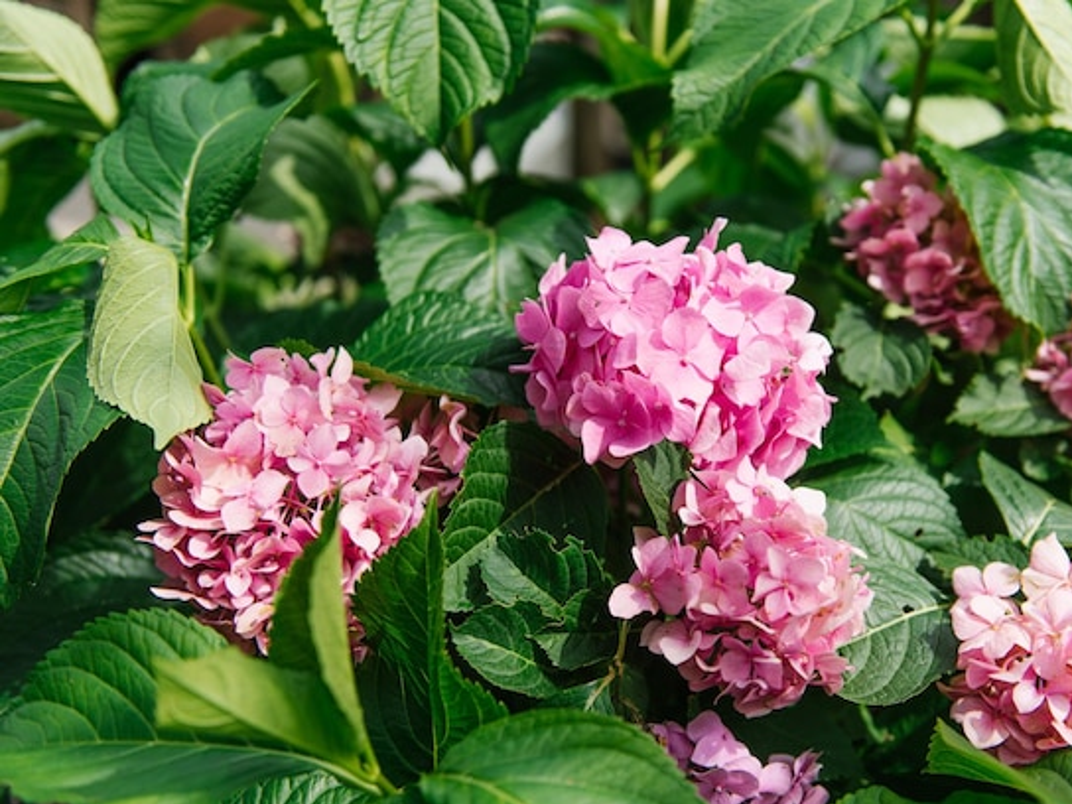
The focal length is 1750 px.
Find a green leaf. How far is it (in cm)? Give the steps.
Location: (414, 657)
Opposite edges: (401, 540), (428, 771)
Size in pixels = √((428 - 401)² + (771 - 540)²) = 233 px
Real size ≈ 10.0 cm
Depth = focal length × real size / size in pixels = 1750 × 10.0 / 233 = 75.1 cm
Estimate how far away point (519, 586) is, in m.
0.800
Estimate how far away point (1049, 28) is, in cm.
98.0
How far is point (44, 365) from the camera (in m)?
0.870
